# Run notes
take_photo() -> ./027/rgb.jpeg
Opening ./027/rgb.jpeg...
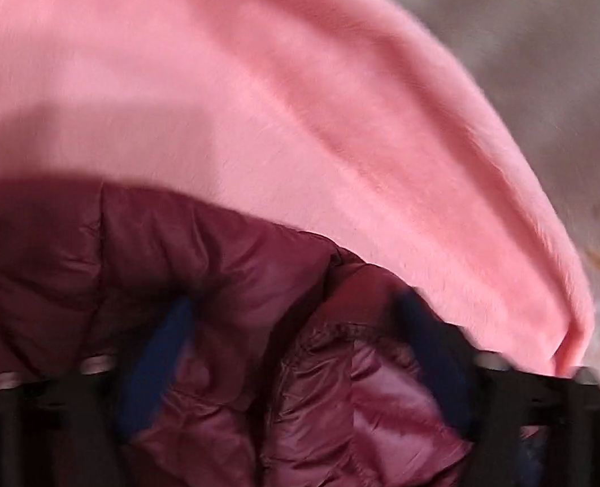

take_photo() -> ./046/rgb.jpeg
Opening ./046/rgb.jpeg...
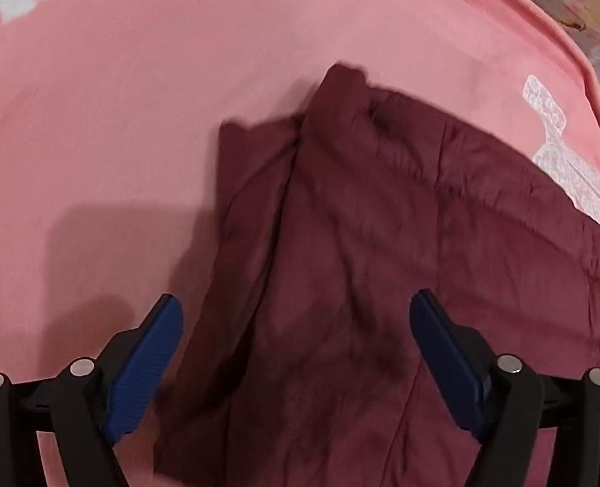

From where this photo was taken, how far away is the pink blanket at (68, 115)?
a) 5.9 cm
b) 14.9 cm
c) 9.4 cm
b) 14.9 cm
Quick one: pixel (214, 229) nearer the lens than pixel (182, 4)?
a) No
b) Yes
b) Yes
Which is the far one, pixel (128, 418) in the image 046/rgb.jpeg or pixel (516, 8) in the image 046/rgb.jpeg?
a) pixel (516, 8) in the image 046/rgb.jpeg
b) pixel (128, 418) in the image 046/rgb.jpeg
a) pixel (516, 8) in the image 046/rgb.jpeg
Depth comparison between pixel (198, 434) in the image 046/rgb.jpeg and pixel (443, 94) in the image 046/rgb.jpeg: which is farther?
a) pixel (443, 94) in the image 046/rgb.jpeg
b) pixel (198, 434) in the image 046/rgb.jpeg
a) pixel (443, 94) in the image 046/rgb.jpeg
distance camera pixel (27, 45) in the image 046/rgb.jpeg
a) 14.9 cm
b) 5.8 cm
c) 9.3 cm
a) 14.9 cm
